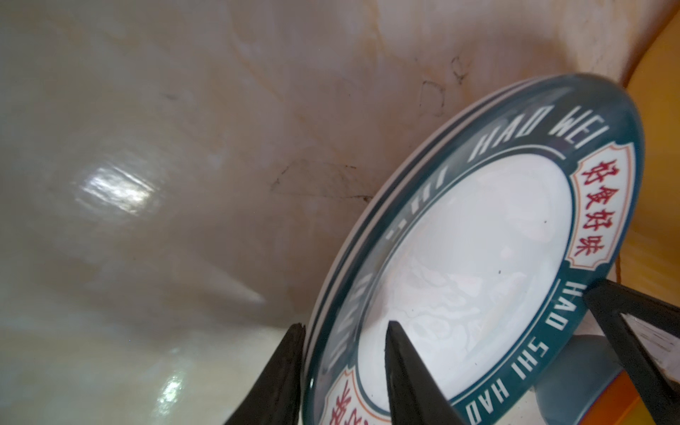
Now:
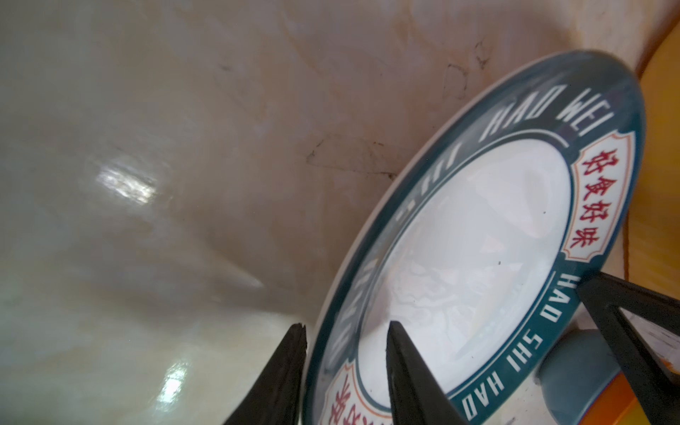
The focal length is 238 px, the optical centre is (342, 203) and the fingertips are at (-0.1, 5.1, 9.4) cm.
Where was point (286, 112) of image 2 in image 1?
[244, 140]
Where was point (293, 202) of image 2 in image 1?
[259, 232]
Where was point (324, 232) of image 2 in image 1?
[295, 260]
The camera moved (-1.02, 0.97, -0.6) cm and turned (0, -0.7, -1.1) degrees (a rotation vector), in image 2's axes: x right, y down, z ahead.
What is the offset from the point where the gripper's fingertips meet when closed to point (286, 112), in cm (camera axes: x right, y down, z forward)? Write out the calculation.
Same point in image 1: (244, 140)
Lens distortion: small
Without the rotation = (244, 140) rotated by (0, 0.7, 1.1) degrees = (249, 138)
Parallax in x = 249 - 286 = -37 px
Pixels from centre = 249 - 342 = -93 px
Depth = (focal length · move right - pixels from centre · move ahead) / parallax = (238 · (-1.02) - (-93) · (-0.6)) / (-37) = (-242.76 - 55.8) / (-37) = -298.56 / (-37) = 8.1 cm
Right of the camera ≈ -1.9 cm
Down from the camera ≈ -2.9 cm
From the fingertips = (right, down, depth) - fingertips = (-1.9, -2.9, 8.1) - (-0.1, 5.1, 9.4) = (-1.8, -8.0, -1.3) cm
Would closing now pinch that exact spot? no
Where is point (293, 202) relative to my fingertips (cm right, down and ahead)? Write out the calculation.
Same point in image 1: (259, 232)
Lens distortion: small
Without the rotation = (259, 232) rotated by (0, 0.7, 1.1) degrees = (262, 230)
Parallax in x = 262 - 293 = -31 px
Pixels from centre = 262 - 342 = -80 px
Depth = (focal length · move right - pixels from centre · move ahead) / parallax = (238 · (-1.02) - (-80) · (-0.6)) / (-31) = (-242.76 - 48) / (-31) = -290.76 / (-31) = 9.4 cm
Right of the camera = (x - centre x) · depth / focal length = (293 - 342) · 9.4 / 238 = -1.9 cm
Down from the camera = (y - centre y) · depth / focal length = (202 - 203) · 9.4 / 238 = 0.0 cm
From the fingertips = (right, down, depth) - fingertips = (-1.9, 0.0, 9.4) - (-0.1, 5.1, 9.4) = (-1.8, -5.1, 0.0) cm
Would closing now pinch that exact spot? no
